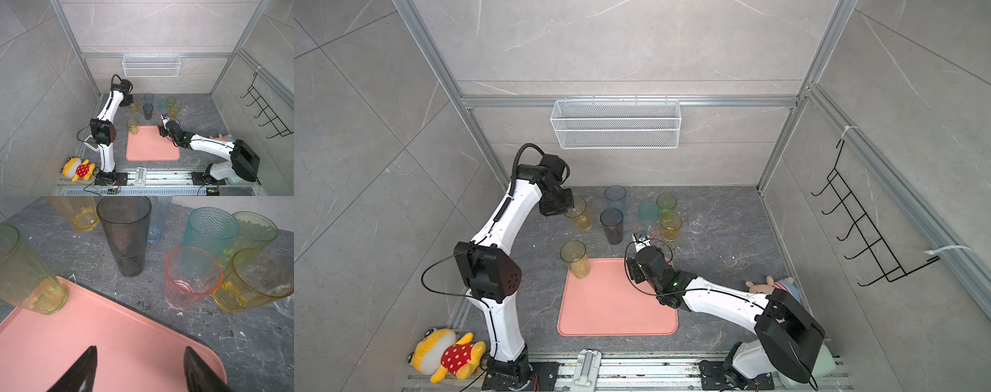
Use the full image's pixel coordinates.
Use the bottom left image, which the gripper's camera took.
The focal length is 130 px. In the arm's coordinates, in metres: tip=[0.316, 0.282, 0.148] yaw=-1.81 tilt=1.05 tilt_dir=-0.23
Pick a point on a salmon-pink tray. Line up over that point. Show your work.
Salmon-pink tray: at (104, 342)
Where the gripper would land: (140, 361)
Offset right in the picture: about -0.062 m
Offset up in the picture: about 0.027 m
Picture right, in the arm's axes = (cos(yaw), sin(yaw)) = (cos(-1.81), sin(-1.81)) = (-0.237, -0.972)
Picture up, in the arm's axes = (-sin(yaw), cos(yaw)) = (0.972, -0.237)
Move = offset right * picture right + offset up * picture up = -0.062 * (-0.237, -0.972) + 0.027 * (0.972, -0.237) = (0.041, 0.054) m
Target = tip + move = (0.316, 0.282) + (0.041, 0.054) = (0.357, 0.336) m
Length of the move = sqrt(0.041^2 + 0.054^2) = 0.068 m
Already lined up (within 0.02 m)? 0.068 >= 0.02, so no
